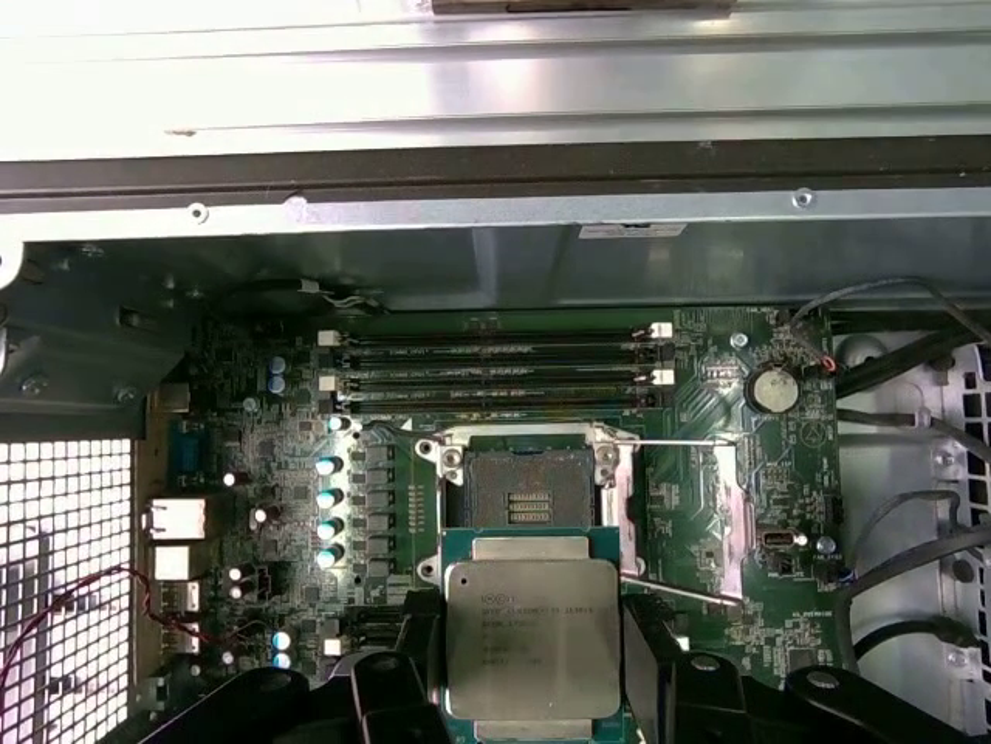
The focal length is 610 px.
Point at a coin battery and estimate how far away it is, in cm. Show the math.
Location: (771, 389)
Endpoints: (747, 389), (799, 389)
Span in pixels = 799 − 747 = 52 px
Physical span ≈ 2.3 cm
Depth = focal length × physical span / span in pixels = 610 × 2.3 / 52 = 27.0 cm
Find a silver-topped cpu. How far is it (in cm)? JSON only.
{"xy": [533, 634], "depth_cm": 14.7}
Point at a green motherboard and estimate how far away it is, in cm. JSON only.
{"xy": [697, 512], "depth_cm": 27.9}
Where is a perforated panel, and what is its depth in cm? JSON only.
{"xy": [61, 575], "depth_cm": 20.8}
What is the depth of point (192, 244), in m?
0.19
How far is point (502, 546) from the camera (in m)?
0.15
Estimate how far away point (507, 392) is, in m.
0.28
